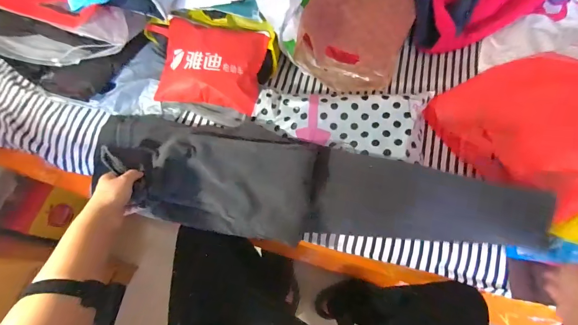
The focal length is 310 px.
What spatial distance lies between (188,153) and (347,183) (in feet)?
1.123

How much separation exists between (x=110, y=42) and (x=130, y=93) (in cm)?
11.9

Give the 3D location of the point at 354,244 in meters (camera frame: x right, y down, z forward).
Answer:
(0.142, 0.177, 0.659)

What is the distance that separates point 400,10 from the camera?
71.4 centimetres

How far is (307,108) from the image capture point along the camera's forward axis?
70.7 centimetres

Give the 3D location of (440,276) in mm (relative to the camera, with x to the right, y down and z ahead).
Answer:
(312, 234, 627)

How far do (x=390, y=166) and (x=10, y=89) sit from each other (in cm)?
92.9

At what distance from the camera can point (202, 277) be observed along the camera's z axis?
0.581 m

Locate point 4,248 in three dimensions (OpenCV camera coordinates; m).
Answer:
(-0.731, 0.220, 0.782)

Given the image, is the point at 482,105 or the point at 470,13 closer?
the point at 482,105

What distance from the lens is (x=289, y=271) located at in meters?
0.621

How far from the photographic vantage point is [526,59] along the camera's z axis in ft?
2.561

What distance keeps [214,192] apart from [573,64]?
34.79 inches

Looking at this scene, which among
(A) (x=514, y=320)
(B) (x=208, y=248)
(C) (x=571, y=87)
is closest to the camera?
(B) (x=208, y=248)

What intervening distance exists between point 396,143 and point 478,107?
0.256 metres

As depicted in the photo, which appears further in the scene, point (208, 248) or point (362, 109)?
point (362, 109)

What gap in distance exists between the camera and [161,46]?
2.428ft

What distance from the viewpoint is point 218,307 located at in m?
0.567

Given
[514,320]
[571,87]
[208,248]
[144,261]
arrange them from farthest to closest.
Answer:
1. [144,261]
2. [514,320]
3. [571,87]
4. [208,248]

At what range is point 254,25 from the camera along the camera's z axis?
0.730m

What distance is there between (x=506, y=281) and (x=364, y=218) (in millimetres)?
305

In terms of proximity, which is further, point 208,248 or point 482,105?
point 482,105

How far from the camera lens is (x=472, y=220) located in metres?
0.636
